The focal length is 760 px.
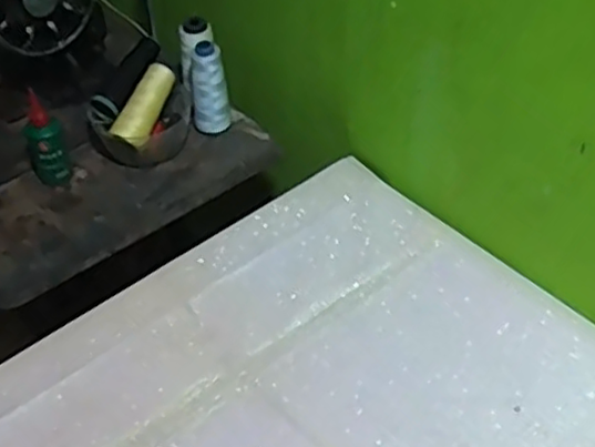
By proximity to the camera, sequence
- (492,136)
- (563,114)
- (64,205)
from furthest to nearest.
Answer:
1. (64,205)
2. (492,136)
3. (563,114)

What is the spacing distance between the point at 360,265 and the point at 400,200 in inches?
4.20

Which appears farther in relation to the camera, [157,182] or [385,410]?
[157,182]

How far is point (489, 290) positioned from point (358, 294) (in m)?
0.128

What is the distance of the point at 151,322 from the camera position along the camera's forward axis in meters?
0.727

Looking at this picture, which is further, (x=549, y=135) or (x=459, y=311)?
(x=459, y=311)

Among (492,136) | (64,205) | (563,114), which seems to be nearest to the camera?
(563,114)

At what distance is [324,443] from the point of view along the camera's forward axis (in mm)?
646

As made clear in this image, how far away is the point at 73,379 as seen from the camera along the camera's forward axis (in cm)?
67.9

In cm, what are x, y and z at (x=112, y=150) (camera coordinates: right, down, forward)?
(-21.8, -8.6, 88.7)

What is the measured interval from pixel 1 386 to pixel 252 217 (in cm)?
31.0

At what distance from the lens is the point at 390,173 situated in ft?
2.893

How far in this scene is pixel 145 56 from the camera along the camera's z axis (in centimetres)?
90.8

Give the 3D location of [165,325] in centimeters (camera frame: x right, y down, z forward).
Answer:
(-12.9, 9.9, 72.5)

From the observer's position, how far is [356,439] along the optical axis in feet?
2.133

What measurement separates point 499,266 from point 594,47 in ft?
0.839

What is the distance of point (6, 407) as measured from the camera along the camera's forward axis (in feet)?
2.146

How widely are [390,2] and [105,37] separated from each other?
0.394 metres

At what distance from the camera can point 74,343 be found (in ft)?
2.299

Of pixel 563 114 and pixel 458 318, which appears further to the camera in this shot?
pixel 458 318

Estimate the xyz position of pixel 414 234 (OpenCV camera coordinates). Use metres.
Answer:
(0.124, 0.012, 0.810)

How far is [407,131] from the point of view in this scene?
0.828m

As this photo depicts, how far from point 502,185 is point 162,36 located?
555mm
